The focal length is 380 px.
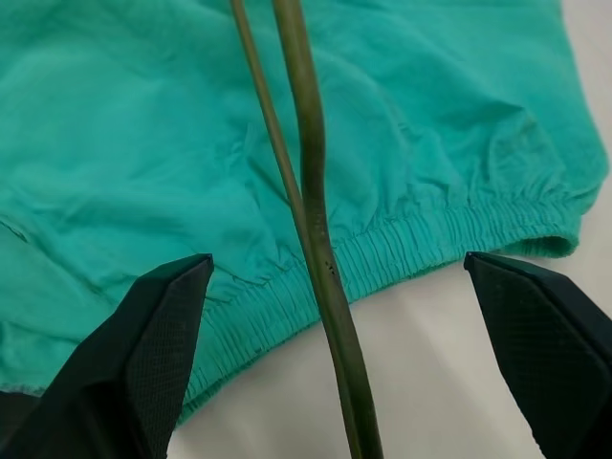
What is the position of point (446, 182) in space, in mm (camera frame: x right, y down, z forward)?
(59, -19, 155)

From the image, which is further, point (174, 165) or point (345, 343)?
point (174, 165)

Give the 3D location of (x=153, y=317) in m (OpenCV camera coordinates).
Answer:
(-0.027, 0.016, 0.067)

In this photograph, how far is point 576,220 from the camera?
155mm

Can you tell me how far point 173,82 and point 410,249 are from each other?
12.3cm

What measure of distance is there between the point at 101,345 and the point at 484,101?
0.169 metres

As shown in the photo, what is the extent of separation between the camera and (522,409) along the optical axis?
0.258 feet

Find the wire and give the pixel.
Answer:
(311, 201)

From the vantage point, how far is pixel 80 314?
13.3 centimetres

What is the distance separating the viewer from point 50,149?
0.151m

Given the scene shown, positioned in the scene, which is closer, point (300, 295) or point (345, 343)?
point (345, 343)

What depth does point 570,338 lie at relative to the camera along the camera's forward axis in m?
0.064

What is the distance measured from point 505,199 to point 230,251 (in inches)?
4.49

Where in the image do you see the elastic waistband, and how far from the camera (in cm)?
(421,249), 14.5 cm

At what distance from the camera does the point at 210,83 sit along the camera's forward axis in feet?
0.538

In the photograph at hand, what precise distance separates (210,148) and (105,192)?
0.045m

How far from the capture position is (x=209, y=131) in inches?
6.29

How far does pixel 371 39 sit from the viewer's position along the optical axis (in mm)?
176
